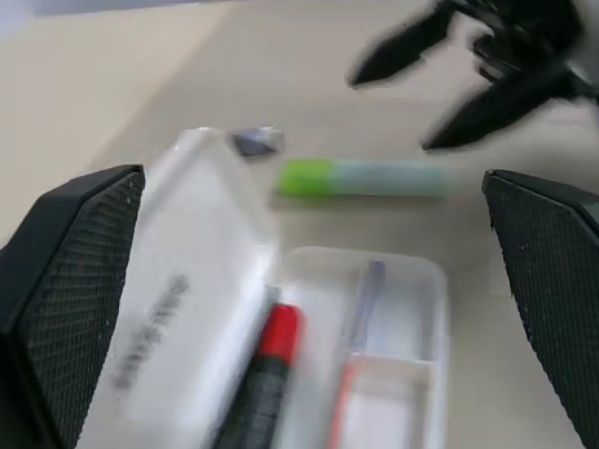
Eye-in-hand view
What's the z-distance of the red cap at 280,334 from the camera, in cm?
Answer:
23.9
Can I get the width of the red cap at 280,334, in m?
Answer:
0.016
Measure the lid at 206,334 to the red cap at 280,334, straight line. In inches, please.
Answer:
1.4
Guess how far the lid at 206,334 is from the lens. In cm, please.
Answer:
22.9
